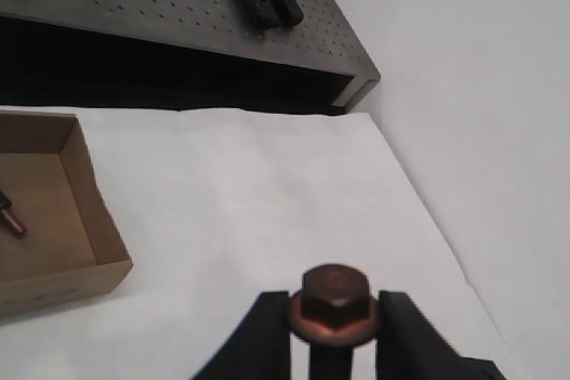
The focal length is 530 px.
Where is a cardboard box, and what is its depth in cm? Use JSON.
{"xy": [71, 256], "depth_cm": 43.3}
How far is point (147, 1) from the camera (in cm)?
58.0
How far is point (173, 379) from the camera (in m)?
0.433
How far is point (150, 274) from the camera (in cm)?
47.0
